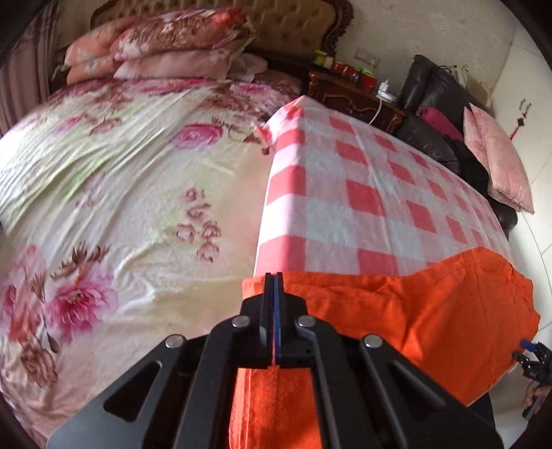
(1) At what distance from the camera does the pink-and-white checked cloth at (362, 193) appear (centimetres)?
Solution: 27.2
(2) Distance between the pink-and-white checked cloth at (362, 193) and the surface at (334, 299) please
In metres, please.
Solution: 0.166
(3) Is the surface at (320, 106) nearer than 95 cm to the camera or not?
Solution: yes
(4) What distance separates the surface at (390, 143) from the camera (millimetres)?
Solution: 426
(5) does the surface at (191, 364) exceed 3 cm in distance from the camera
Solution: yes
